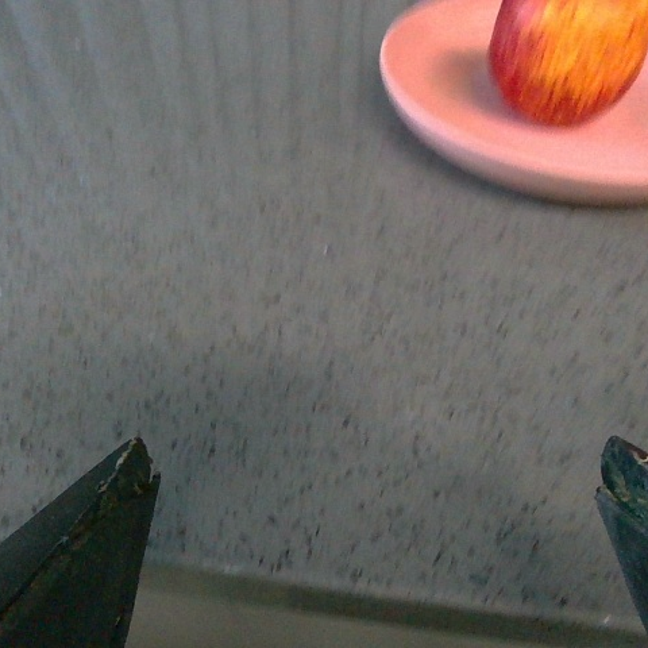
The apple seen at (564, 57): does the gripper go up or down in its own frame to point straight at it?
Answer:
up
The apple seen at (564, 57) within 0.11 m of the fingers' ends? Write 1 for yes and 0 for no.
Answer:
0
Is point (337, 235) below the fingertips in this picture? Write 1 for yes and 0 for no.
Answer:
0
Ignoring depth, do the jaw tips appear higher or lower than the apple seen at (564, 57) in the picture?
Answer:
lower
